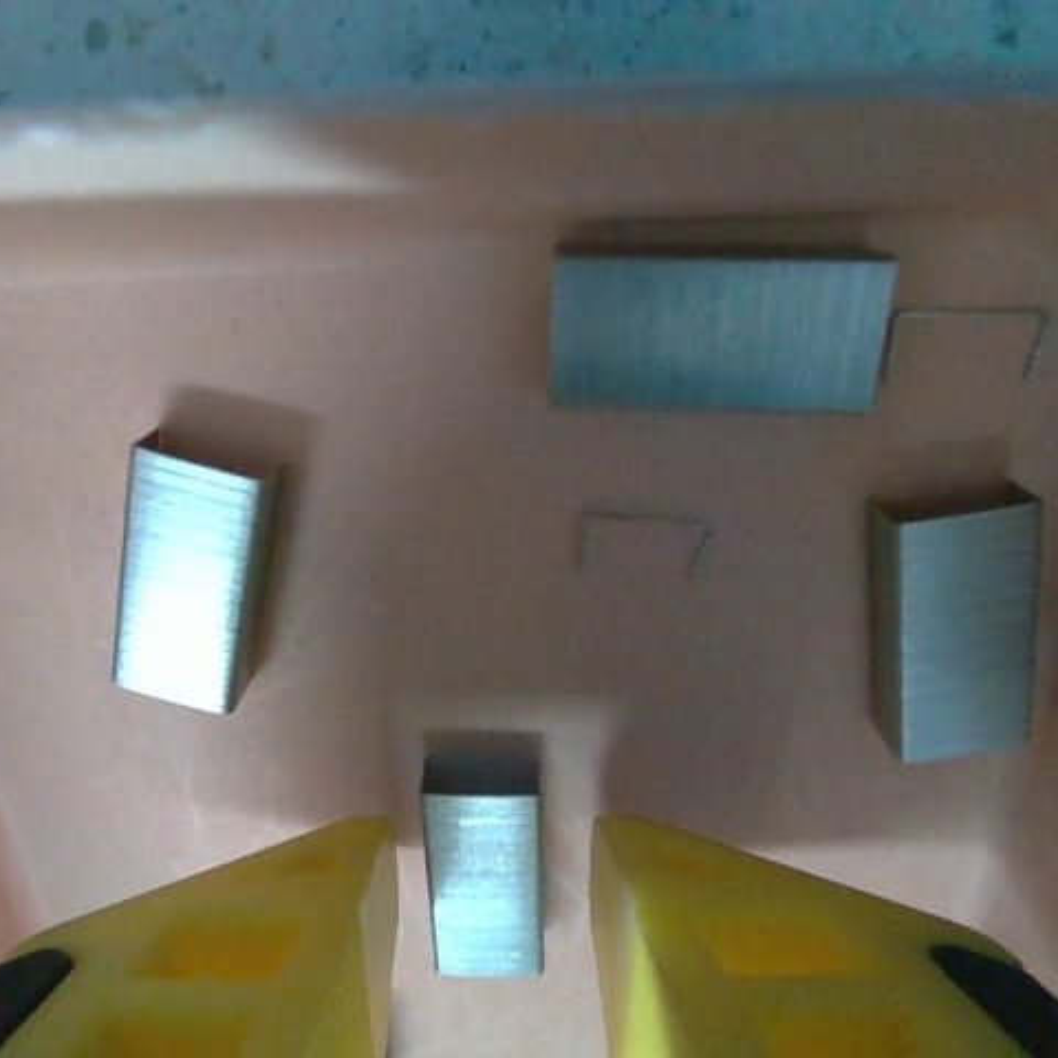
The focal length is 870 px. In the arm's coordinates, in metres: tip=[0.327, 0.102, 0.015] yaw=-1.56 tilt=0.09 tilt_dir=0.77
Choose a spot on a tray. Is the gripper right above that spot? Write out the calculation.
Tray: at (413, 397)
Spot straight below the gripper: (492, 858)
Offset right in the image ≈ -0.007 m
Offset up in the image ≈ 0.050 m
Image right, in the arm's axes = (cos(yaw), sin(yaw)) = (cos(-1.56), sin(-1.56)) = (0.011, -1.000)
Image up, in the arm's axes = (-sin(yaw), cos(yaw)) = (1.000, 0.011)
Move = offset right * image right + offset up * image up = -0.007 * (0.011, -1.000) + 0.050 * (1.000, 0.011) = (0.050, 0.008) m
New position = tip + move = (0.327, 0.102) + (0.050, 0.008) = (0.377, 0.110) m
Length of the move = sqrt(0.050^2 + 0.008^2) = 0.051 m
Lined up (within 0.02 m)? 0.051 >= 0.02, so no
